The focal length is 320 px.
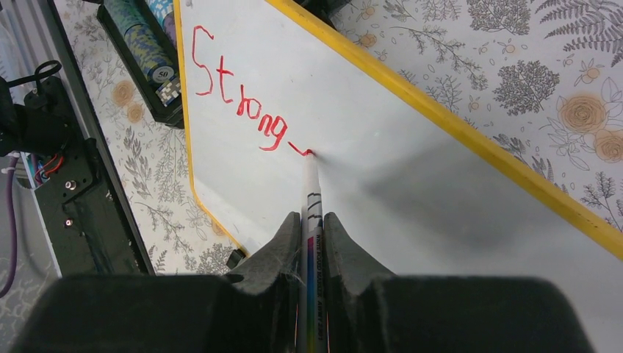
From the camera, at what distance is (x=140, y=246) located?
0.43 m

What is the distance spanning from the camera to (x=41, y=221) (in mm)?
472

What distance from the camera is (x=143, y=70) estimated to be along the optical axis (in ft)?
1.25

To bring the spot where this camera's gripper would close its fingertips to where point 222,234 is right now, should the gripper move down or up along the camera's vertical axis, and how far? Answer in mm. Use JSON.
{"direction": "down", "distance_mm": 50}

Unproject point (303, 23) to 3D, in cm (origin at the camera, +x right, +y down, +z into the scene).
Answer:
(-0.5, -7.3, 14.8)

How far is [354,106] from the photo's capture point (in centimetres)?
15.2

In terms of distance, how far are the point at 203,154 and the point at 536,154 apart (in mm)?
333

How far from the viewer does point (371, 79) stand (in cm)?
13.8

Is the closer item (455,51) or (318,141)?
(318,141)

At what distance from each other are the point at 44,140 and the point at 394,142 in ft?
1.66

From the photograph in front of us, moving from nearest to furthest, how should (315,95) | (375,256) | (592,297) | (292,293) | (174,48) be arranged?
(292,293) < (592,297) < (315,95) < (375,256) < (174,48)

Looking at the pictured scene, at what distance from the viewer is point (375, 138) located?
154 millimetres

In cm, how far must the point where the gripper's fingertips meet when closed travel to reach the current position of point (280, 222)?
12.1

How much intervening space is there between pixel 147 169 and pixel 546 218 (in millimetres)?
454

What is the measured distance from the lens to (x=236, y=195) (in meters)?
0.30

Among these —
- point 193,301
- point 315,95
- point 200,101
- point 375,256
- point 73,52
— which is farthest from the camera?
point 73,52

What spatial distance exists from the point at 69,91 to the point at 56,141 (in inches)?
3.64

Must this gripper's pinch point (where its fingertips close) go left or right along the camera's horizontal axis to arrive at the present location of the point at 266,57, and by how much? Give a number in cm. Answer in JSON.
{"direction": "left", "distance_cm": 2.6}

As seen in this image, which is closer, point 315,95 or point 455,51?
point 315,95

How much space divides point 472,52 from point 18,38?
2.325 ft

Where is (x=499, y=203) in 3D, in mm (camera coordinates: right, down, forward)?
(75, 9, 128)

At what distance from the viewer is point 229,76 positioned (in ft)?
0.69

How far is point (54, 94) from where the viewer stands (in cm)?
48.8

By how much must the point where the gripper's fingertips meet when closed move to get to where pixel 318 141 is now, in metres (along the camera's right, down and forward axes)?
(0.003, -0.040, 0.034)

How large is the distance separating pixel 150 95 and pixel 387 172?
0.34 m

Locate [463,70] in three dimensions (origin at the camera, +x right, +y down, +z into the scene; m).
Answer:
(0.166, -0.121, 0.350)
